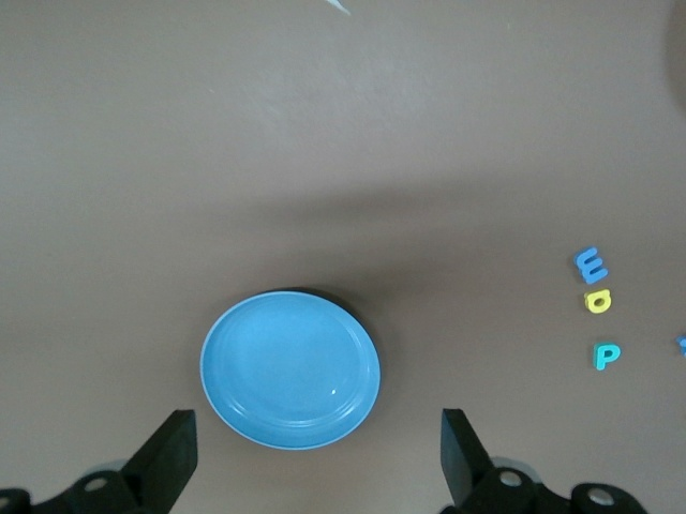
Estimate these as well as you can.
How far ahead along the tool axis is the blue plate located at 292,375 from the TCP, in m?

0.306

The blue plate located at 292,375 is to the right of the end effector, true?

no

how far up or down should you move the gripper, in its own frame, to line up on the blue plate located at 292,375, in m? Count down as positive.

0.096

